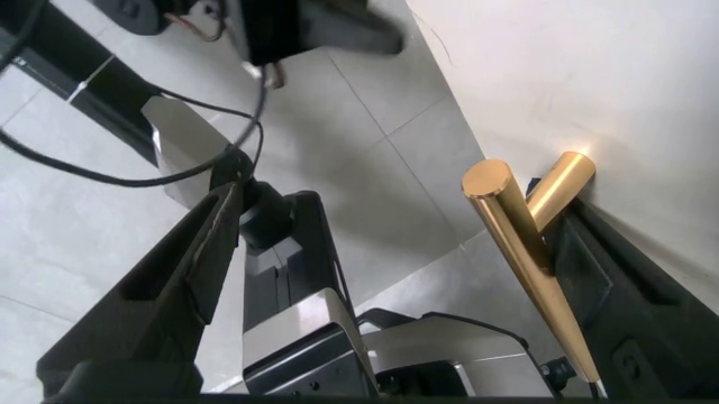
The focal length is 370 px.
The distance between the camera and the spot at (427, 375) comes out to 0.569 m.
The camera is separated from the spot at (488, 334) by 0.550 m.
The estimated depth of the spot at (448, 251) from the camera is 0.923 m.
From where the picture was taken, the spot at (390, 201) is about 0.799 m away.
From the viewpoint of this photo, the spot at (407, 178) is 0.766 m away.
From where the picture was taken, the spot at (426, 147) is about 0.725 m away.
